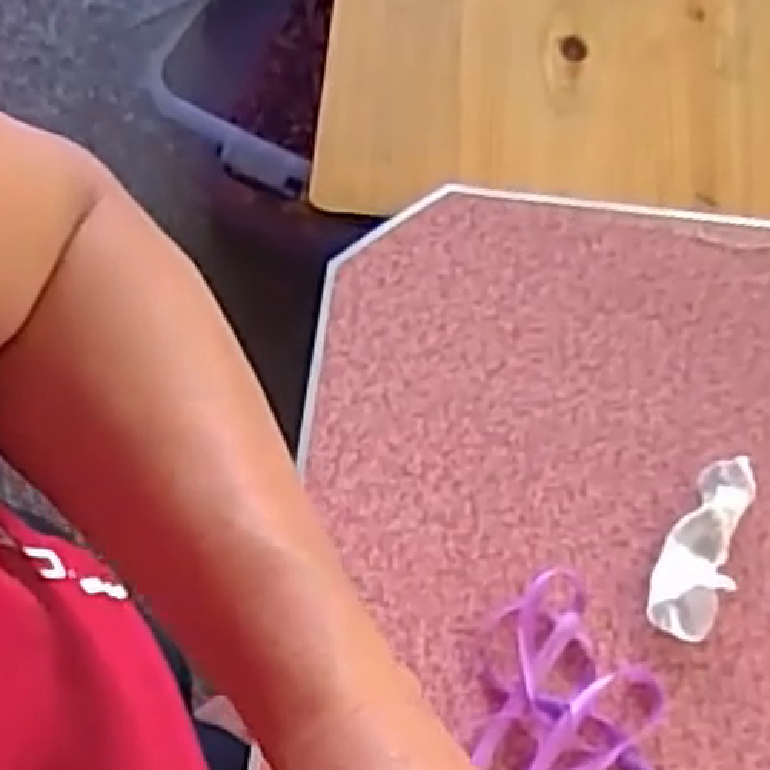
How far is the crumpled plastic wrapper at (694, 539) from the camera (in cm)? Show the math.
Edge pixels: (742, 455), (671, 639)
Real span ≈ 11.2 cm
Apparent span = √((742 − 671)² + (639 − 455)²) = 197 px
Focal length ≈ 1220 px
Depth = focal length × real span ÷ apparent span = 1220 × 11.2 ÷ 197 = 69.4 cm
